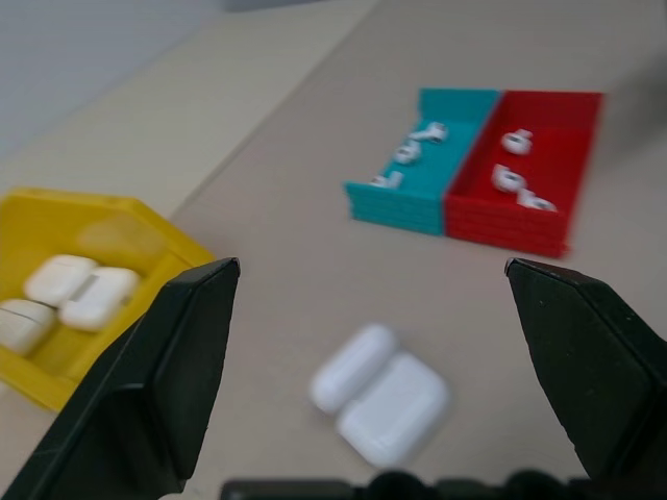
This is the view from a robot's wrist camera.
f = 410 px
camera range to the spot at pixel x=17, y=245: 30 centimetres
range to the spot at pixel x=125, y=400: 6 centimetres
viewer distance to the spot at pixel x=352, y=391: 18 centimetres
direct distance the spot at pixel x=49, y=341–the spot at pixel x=433, y=373: 25 centimetres
distant one of the spot at pixel x=49, y=341, the spot at pixel x=433, y=373: the spot at pixel x=49, y=341
